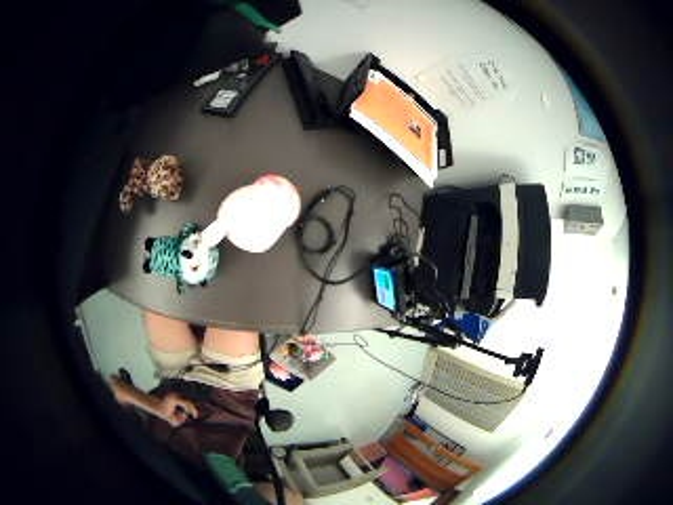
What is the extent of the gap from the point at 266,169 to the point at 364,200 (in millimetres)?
253

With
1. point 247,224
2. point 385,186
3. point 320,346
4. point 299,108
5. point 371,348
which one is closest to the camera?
point 247,224

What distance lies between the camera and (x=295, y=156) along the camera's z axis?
12.85 inches

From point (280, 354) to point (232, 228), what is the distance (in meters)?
1.08

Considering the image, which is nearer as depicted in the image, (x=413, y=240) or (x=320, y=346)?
(x=413, y=240)

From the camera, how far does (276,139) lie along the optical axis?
11.96 inches

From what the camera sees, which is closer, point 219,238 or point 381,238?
point 219,238

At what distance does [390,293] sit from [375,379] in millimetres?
1668

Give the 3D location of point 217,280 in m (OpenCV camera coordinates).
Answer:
(-0.247, 0.075, 0.260)

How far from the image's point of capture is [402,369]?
4.759 ft

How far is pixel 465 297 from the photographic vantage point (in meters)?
0.55

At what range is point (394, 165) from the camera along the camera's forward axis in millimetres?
460

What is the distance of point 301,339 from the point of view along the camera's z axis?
2.978ft

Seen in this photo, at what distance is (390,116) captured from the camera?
1.049ft

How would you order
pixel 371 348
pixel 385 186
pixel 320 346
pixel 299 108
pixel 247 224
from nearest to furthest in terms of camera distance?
pixel 247 224 → pixel 299 108 → pixel 385 186 → pixel 320 346 → pixel 371 348

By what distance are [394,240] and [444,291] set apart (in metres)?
0.36

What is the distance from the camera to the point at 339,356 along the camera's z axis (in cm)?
123.1

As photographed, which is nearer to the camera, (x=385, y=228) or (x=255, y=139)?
(x=255, y=139)

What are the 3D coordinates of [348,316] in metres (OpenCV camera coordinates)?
(0.017, 0.193, 0.396)

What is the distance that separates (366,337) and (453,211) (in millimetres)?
1275

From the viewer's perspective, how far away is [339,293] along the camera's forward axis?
0.38 metres

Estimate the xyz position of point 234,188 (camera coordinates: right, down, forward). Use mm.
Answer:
(-216, -111, 272)

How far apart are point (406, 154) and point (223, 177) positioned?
1.352ft
